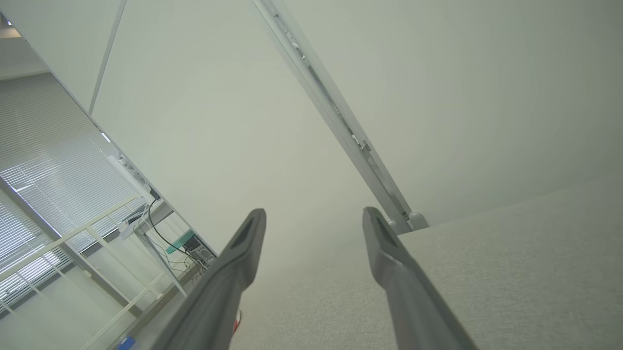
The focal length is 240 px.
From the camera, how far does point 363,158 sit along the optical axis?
0.68 meters

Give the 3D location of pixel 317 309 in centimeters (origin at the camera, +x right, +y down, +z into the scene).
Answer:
(1.2, 22.1, 38.9)

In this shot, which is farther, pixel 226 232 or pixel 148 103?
pixel 226 232

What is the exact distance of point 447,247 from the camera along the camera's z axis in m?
0.34

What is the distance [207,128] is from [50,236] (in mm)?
1884

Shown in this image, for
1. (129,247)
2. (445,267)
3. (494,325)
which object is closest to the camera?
(494,325)

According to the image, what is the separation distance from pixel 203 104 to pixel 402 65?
64.3 centimetres

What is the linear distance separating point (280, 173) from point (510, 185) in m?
0.64

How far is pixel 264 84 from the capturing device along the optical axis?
0.69 metres

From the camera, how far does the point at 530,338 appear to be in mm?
189

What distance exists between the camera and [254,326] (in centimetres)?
45.9

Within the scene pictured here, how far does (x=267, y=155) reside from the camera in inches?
31.97

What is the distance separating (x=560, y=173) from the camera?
492 mm

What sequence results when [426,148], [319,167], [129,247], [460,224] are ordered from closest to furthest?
[460,224] < [426,148] < [319,167] < [129,247]

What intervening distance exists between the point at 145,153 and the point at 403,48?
1152mm

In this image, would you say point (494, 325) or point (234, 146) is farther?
point (234, 146)

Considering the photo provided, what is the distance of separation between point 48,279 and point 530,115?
2.81 metres

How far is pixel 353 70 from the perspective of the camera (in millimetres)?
586

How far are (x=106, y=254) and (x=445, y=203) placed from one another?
2501 mm

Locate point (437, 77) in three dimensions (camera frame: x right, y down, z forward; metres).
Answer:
(0.276, -0.209, 0.514)

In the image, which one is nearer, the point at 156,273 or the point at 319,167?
the point at 319,167

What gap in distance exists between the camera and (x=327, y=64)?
60.6 cm

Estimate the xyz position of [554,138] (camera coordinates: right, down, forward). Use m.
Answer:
(0.497, -0.072, 0.469)
